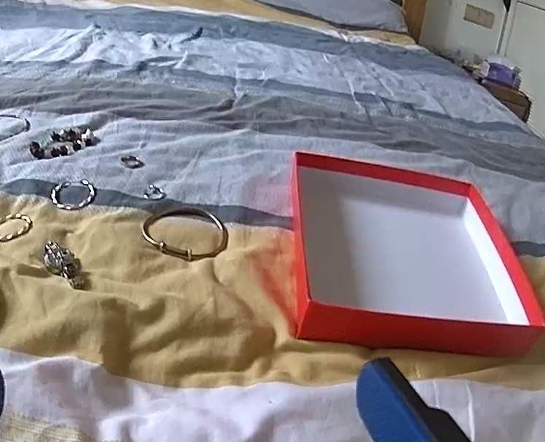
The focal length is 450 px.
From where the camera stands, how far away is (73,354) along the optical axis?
24.5cm

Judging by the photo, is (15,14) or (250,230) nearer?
(250,230)

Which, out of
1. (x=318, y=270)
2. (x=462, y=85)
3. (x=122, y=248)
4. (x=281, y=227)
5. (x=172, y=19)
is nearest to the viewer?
(x=122, y=248)

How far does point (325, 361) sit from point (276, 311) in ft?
0.169

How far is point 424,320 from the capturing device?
290mm

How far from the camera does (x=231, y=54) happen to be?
3.039ft

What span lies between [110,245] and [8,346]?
0.121 m

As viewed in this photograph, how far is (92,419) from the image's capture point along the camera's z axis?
218 millimetres

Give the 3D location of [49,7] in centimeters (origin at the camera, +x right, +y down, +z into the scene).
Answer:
(-69.0, -71.2, 120.6)

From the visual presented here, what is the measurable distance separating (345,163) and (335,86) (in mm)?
435

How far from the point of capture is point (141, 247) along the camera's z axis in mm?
343

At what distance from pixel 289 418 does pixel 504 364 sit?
190mm

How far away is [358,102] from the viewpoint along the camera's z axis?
77.1 cm

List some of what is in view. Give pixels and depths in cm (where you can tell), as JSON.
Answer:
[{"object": "thin gold bracelet", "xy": [184, 233]}, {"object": "empty red box", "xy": [410, 330], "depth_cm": 29.4}, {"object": "watch", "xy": [64, 262], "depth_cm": 30.3}]

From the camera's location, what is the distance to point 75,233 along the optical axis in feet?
1.118

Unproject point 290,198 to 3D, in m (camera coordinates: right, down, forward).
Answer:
(0.018, -0.022, 0.448)

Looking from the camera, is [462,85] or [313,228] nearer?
[313,228]

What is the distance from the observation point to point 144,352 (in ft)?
0.876
